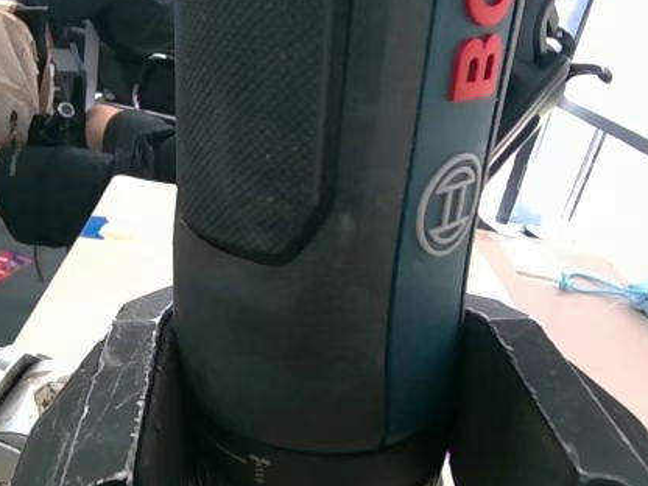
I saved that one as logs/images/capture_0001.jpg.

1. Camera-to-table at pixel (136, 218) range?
54.8 centimetres
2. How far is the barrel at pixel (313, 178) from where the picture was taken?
5.9 centimetres
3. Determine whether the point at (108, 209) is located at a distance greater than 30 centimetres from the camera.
yes
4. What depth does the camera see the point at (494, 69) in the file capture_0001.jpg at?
6.3 centimetres
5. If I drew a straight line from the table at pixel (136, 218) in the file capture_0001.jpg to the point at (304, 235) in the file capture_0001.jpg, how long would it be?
51.6 centimetres
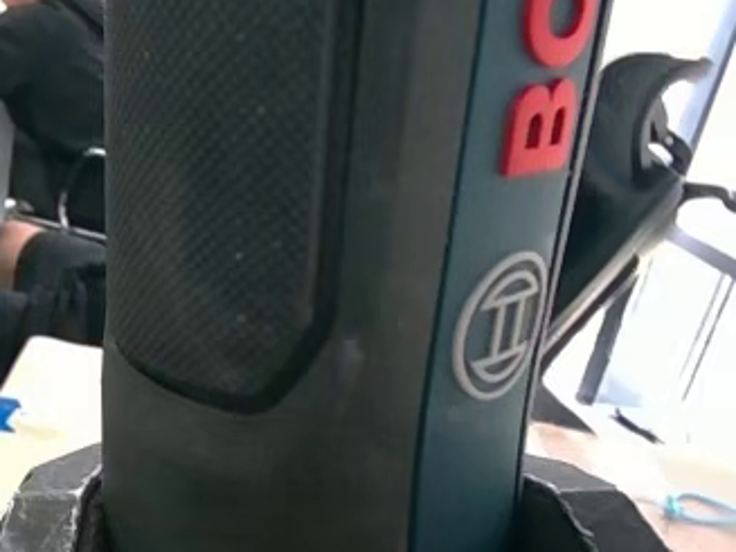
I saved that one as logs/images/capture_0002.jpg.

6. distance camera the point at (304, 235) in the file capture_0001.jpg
6.1 centimetres
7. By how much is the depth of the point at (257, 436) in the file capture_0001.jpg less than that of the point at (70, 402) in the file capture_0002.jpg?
47.7 centimetres
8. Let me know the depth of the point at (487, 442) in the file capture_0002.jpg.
6.8 centimetres
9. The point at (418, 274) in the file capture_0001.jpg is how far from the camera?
6.5 centimetres
